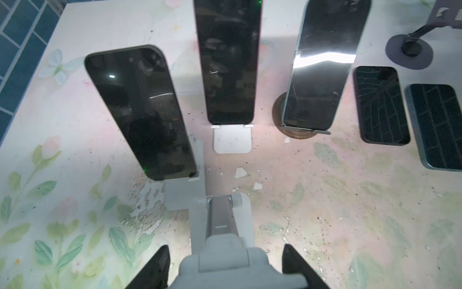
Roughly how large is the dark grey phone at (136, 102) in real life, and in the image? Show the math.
Actual size ≈ 14.7 cm
Edges: (121, 49), (159, 180)
Apparent size = √((159 - 121)² + (180 - 49)²) = 136 px
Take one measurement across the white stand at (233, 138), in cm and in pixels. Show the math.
Actual size ≈ 6.5 cm
Edges: (214, 139), (251, 138)
Apparent size = √((251 - 214)² + (139 - 138)²) = 37 px
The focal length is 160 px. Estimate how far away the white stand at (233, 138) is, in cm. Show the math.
Depth = focal length · actual size / apparent size = 160 · 6.5 / 37 = 28.1 cm
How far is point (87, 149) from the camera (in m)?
0.305
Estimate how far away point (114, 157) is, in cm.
29.5
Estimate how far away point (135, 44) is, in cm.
37.8
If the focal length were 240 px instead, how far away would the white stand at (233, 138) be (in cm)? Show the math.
Depth = focal length · actual size / apparent size = 240 · 6.5 / 37 = 42.2 cm
